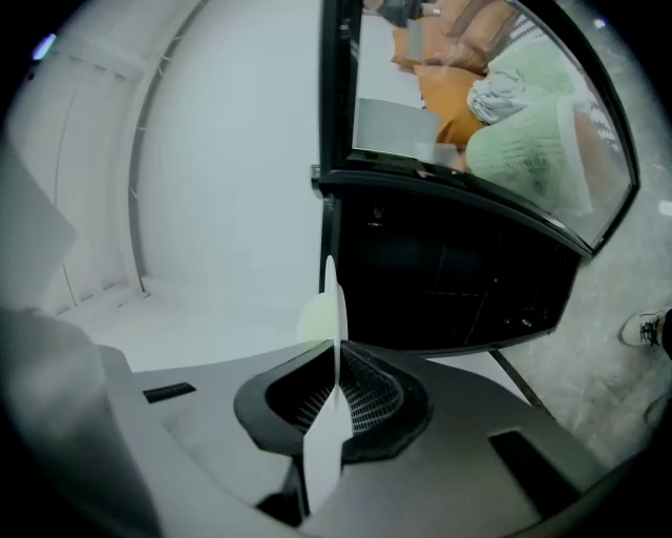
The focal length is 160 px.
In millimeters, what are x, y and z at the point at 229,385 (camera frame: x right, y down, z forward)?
(-44, 48, 48)

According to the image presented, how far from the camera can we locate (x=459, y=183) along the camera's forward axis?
18.8 cm

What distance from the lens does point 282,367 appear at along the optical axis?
6.9cm

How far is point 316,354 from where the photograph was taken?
8.7 centimetres

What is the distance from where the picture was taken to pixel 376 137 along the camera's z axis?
0.171m

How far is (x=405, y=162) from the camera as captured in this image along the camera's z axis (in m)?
0.184

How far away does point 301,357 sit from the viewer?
3.23 inches

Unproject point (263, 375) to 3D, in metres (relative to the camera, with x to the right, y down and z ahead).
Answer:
(-0.033, 0.049, 0.059)

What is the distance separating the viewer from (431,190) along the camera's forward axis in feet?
0.634

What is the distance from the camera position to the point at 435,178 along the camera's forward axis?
18.9cm

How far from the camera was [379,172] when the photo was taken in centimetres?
18.9
